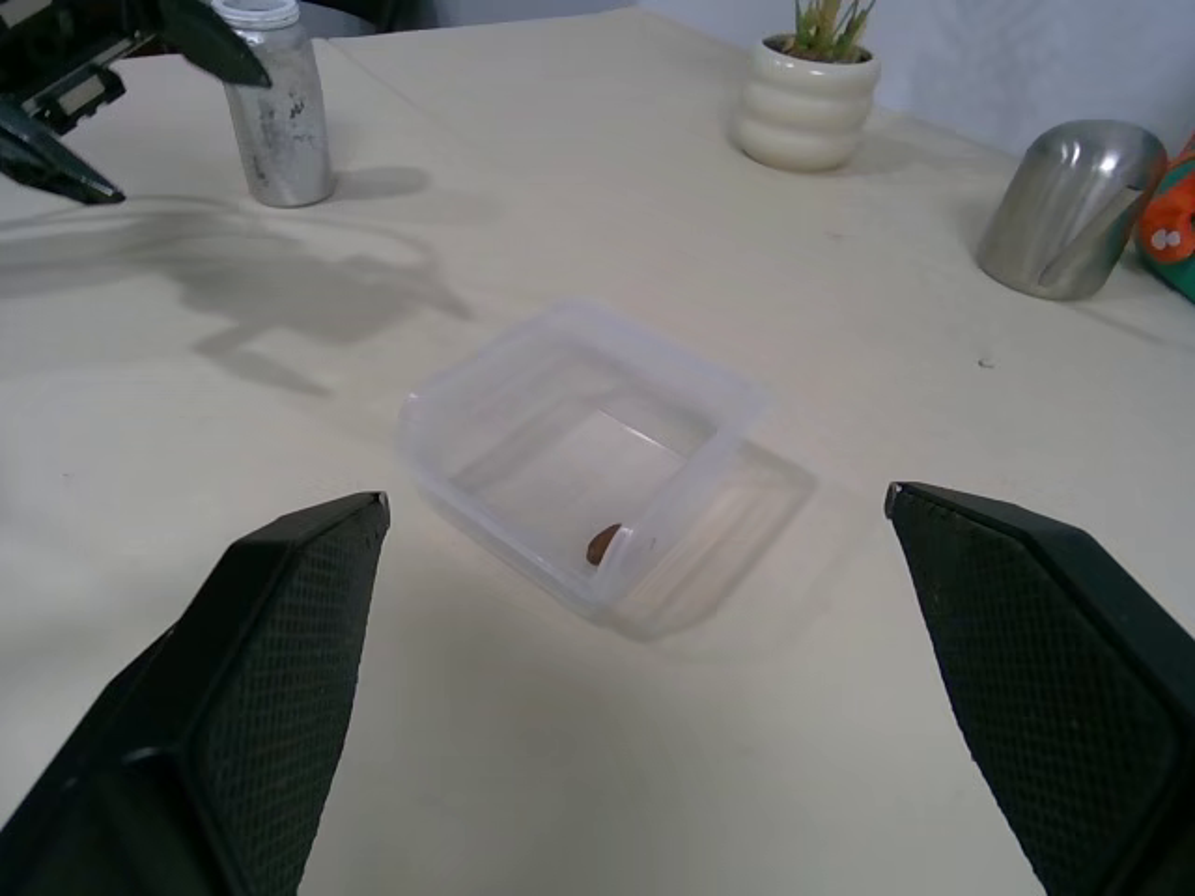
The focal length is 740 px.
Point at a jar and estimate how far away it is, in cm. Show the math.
Position in the image: (282, 122)
Opposite edges: (230, 108), (322, 92)
Size in the image = sqrt((322 - 230)^2 + (108 - 92)^2) = 93 px
Real size: about 5.2 cm
Distance from the camera = focal length * real size / size in the image = 740 * 5.2 / 93 = 41.4 cm
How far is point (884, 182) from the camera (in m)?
0.578
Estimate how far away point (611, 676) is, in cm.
24.3
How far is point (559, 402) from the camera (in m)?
0.346
